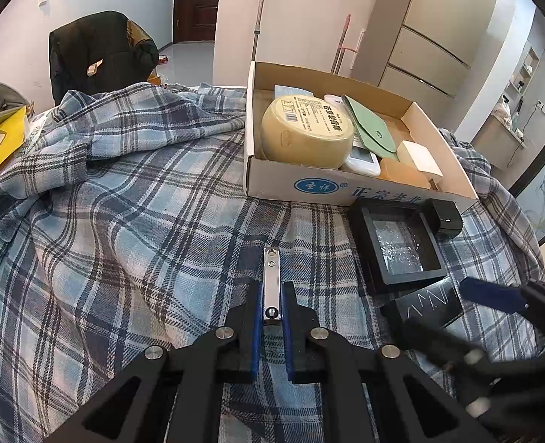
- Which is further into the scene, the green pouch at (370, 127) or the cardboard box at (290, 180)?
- The green pouch.
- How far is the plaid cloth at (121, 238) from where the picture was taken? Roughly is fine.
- 0.11 metres.
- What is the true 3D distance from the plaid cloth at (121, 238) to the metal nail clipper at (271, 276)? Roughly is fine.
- 0.09 metres.
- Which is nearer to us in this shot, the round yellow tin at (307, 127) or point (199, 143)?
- The round yellow tin at (307, 127).
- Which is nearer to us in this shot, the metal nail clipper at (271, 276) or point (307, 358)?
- Point (307, 358).
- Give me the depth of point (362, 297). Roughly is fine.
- 0.13 metres.
